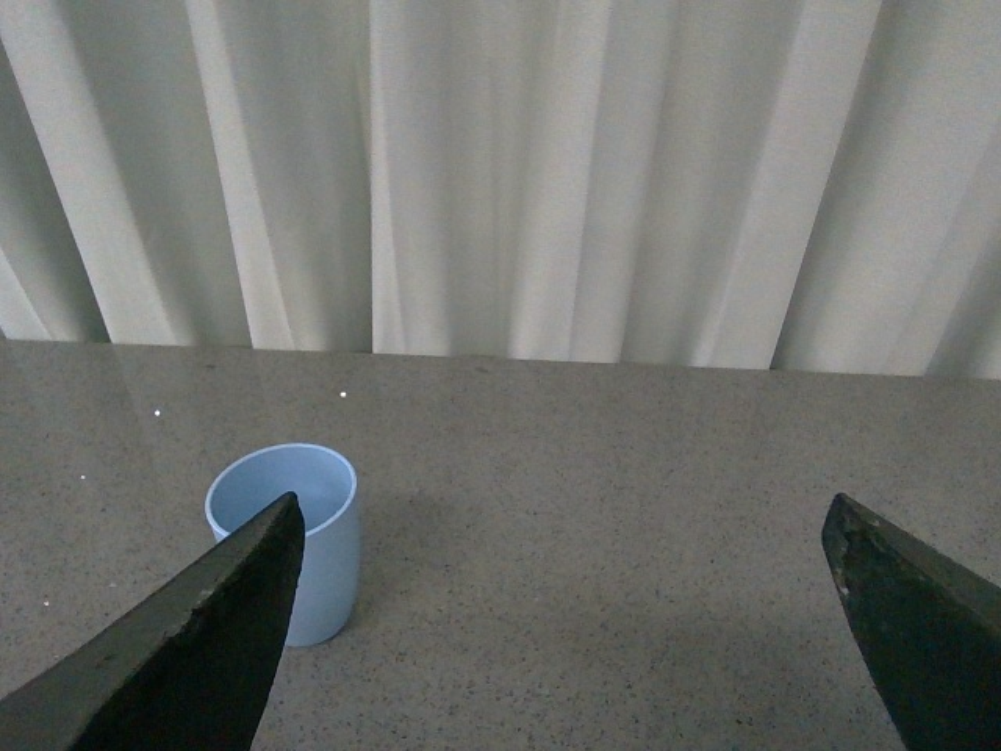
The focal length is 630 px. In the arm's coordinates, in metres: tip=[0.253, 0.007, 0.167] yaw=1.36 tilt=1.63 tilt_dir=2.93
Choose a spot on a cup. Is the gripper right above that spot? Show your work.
Cup: pixel (310, 470)
Spot straight below the gripper: below the image
Error right in the image: about -0.116 m
Error up in the image: about 0.228 m
Image right, in the arm's axes = (cos(yaw), sin(yaw)) = (cos(1.36), sin(1.36)) = (0.209, 0.978)
Image up, in the arm's axes = (-sin(yaw), cos(yaw)) = (-0.978, 0.209)
Move = error right * image right + error up * image up = -0.116 * (0.209, 0.978) + 0.228 * (-0.978, 0.209) = (-0.247, -0.066) m
New position = tip + move = (0.253, 0.007) + (-0.247, -0.066) = (0.006, -0.059) m
Distance to move = sqrt((-0.247)^2 + (-0.066)^2) = 0.256 m
Lined up (within 0.02 m)? 0.256 >= 0.02, so no
